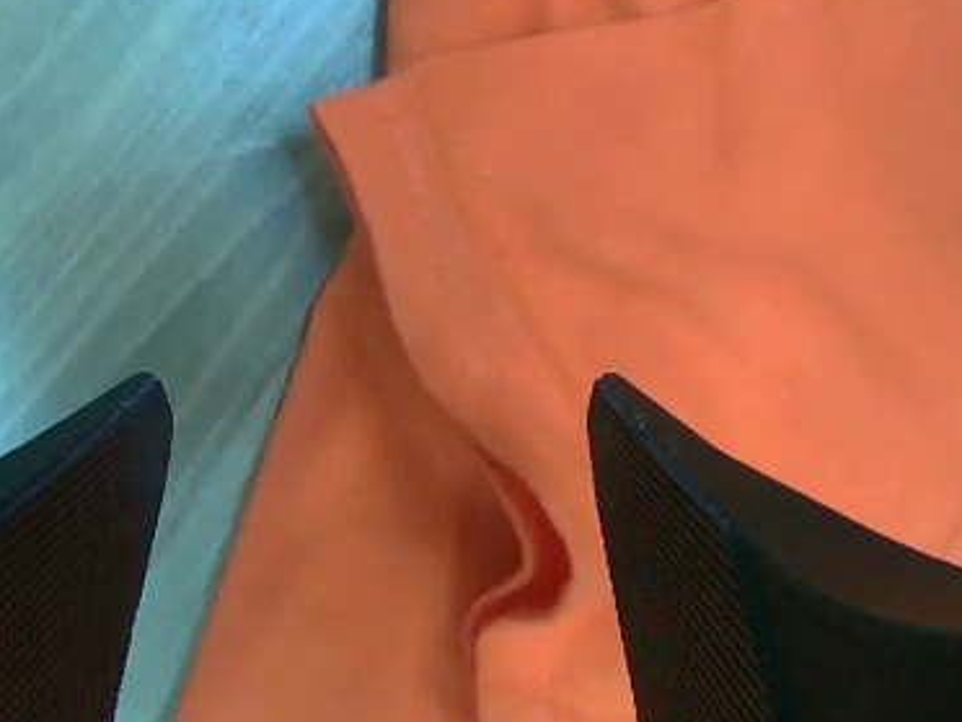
the orange t-shirt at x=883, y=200 L/R of the fingertips: right
remaining TCP advance to the orange t-shirt: 0.07m
